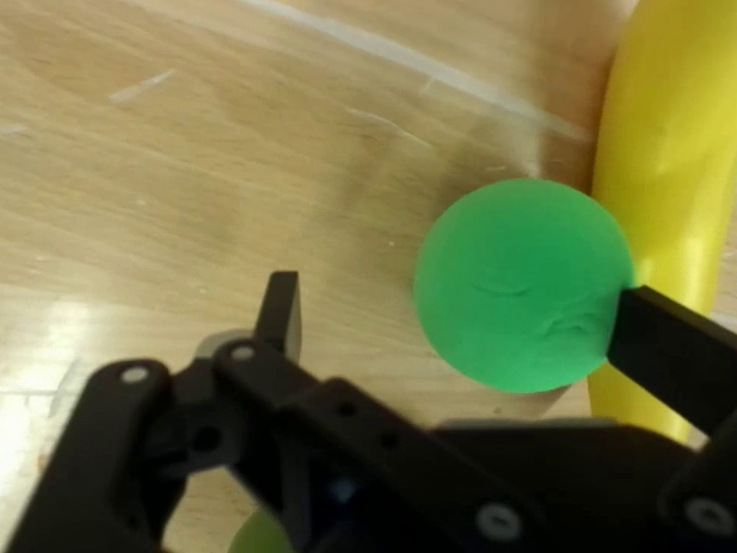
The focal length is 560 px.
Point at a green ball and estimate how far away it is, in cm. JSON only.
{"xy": [524, 262], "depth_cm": 13.7}
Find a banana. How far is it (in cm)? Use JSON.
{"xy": [702, 51], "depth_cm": 14.1}
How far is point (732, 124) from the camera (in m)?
0.148
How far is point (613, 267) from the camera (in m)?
0.141
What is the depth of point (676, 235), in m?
0.159
